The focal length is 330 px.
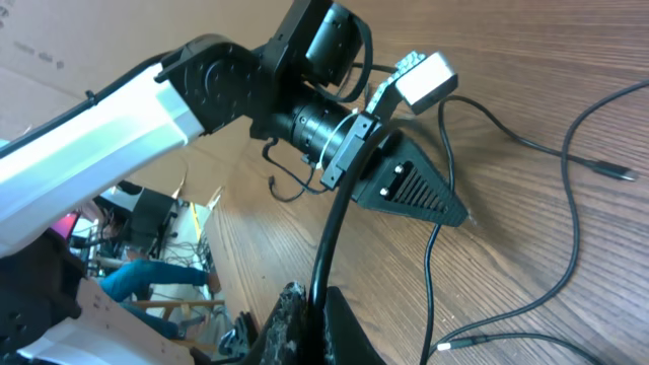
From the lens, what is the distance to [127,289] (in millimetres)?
1895

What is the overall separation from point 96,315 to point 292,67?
11.75 inches

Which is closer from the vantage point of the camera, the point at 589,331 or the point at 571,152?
the point at 589,331

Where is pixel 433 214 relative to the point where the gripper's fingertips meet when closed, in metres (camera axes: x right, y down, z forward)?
(0.087, -0.009, 0.161)

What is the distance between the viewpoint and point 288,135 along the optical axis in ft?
0.966

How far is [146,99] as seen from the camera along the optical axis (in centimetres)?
23.7

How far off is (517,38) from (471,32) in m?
0.076

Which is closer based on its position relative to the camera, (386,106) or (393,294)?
(386,106)

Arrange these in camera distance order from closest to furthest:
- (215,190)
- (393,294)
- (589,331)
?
1. (589,331)
2. (393,294)
3. (215,190)

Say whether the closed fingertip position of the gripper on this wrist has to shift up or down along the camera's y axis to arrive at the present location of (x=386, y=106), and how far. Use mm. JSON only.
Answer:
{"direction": "up", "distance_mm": 94}

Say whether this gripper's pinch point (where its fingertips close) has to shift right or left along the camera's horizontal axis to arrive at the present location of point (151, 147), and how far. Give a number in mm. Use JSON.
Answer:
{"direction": "left", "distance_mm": 133}

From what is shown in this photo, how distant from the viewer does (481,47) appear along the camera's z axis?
17.61 inches

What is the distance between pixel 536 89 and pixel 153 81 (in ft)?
1.280

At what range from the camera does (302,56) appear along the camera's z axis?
10.98 inches

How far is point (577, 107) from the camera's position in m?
0.331

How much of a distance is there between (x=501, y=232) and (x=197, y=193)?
2.629 ft

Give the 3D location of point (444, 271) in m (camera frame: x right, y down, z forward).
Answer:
(0.141, 0.103, 0.376)

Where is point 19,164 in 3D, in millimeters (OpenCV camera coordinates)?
(-213, -12, 230)

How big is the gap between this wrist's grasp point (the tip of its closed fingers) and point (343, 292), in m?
0.405

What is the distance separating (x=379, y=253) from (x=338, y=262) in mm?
80

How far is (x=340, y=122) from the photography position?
272 mm

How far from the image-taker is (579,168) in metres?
0.311

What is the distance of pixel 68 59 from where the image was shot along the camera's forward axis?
2.157 feet

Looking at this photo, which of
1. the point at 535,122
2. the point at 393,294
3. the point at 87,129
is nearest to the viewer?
the point at 87,129

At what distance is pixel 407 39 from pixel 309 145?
0.394 m

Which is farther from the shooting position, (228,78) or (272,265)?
(272,265)

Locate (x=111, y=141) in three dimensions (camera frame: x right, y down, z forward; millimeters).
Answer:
(-156, -30, 242)
